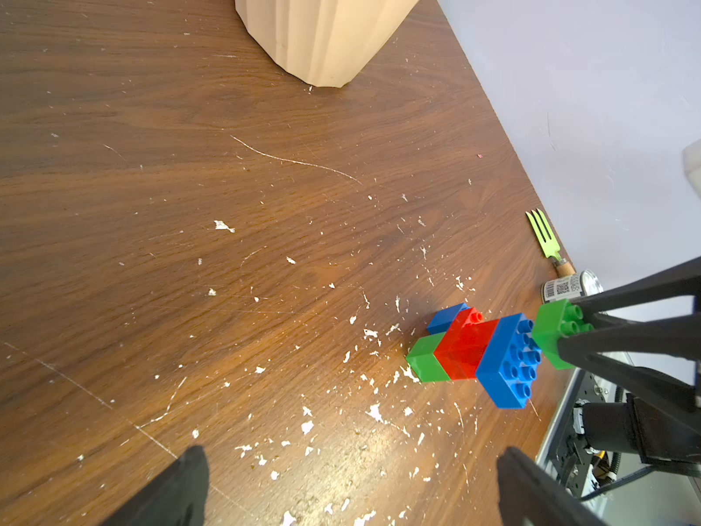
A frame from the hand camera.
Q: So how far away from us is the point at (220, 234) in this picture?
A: About 0.240 m
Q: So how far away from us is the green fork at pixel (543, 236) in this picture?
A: About 0.573 m
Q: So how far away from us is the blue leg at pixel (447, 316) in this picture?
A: About 0.320 m
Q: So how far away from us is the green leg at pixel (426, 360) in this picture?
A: About 0.282 m
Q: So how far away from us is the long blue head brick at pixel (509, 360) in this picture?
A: About 0.206 m
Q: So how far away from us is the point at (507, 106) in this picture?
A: About 0.627 m
